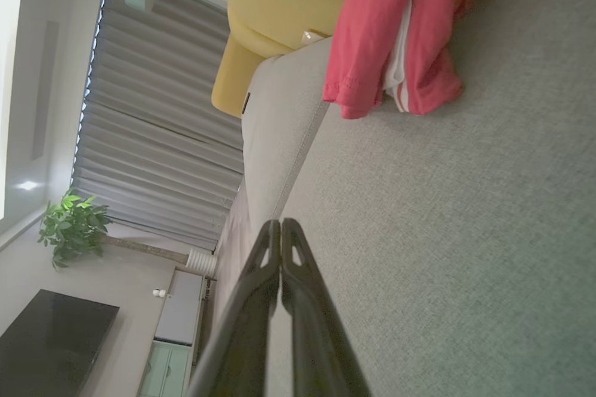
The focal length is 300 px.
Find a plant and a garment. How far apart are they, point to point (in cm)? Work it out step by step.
Plant: at (74, 226), depth ~ 309.0 cm
Garment: at (391, 37), depth ~ 18.4 cm
Difference across the image ~ 224.7 cm
Depth difference = 309.0 - 18.4 = 290.6 cm
Total distance = sqrt(difference across the image**2 + depth difference**2) = sqrt(224.7**2 + 290.6**2) = 367.3 cm
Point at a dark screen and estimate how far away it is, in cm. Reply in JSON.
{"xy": [49, 343], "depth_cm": 227.3}
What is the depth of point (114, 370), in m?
2.381
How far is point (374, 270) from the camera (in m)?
0.203
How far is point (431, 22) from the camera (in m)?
0.166
